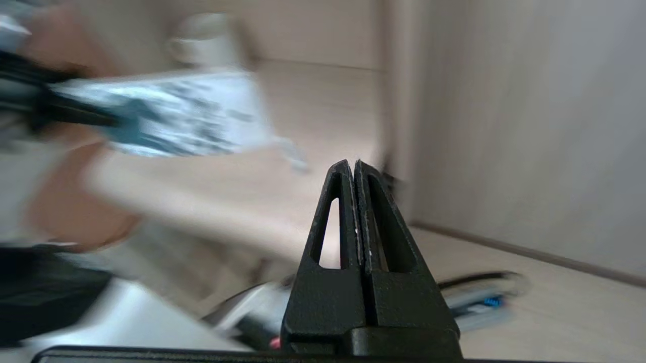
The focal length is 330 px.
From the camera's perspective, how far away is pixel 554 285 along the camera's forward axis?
107.2 centimetres

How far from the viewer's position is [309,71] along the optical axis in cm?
61.6

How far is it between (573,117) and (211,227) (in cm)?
71.8

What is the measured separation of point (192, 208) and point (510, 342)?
105.4 centimetres

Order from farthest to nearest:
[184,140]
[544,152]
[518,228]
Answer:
[518,228] → [544,152] → [184,140]

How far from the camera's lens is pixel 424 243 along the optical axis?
1.236 m

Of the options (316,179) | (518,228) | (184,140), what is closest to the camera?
(184,140)

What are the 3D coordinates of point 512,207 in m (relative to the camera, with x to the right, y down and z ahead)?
(0.567, 0.081, 0.961)

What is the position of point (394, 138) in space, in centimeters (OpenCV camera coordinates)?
(10.6, -6.2, 47.8)

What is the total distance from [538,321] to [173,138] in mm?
1200

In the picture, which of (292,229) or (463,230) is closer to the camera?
(292,229)

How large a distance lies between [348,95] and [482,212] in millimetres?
723

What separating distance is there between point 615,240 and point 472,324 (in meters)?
0.480

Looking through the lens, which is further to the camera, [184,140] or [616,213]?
[616,213]

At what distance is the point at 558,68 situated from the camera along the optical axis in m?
0.580

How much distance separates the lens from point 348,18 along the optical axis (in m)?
0.509

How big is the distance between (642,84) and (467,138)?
1.051 feet

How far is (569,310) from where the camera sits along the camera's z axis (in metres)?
1.028

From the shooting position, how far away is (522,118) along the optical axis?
0.695 meters

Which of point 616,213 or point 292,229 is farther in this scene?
point 616,213

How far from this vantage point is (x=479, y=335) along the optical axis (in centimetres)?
102.3

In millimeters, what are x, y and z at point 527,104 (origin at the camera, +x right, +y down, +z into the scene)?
(423, -158, 661)

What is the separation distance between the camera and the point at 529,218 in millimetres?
969
